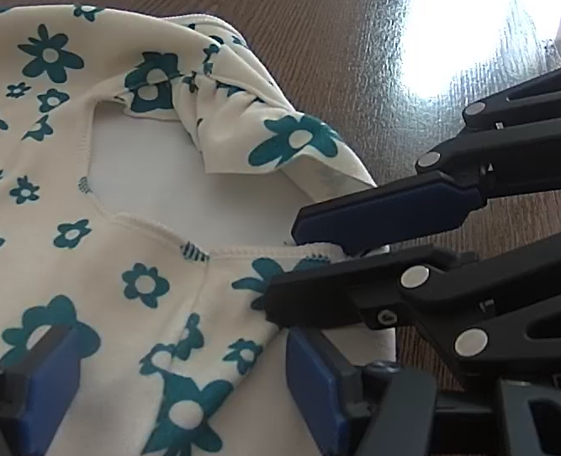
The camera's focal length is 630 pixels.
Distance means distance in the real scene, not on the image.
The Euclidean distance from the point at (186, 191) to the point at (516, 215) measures 13.0 cm.
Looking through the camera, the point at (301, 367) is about 13.8 cm away.
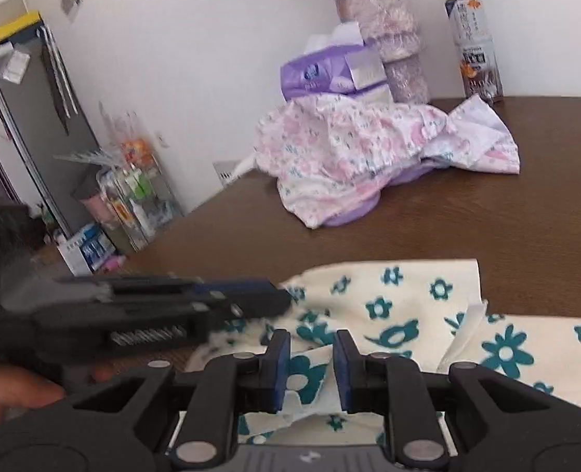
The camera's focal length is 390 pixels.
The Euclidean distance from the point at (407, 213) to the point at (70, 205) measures 277.3 cm.
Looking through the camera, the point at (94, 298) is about 19.7 cm away.
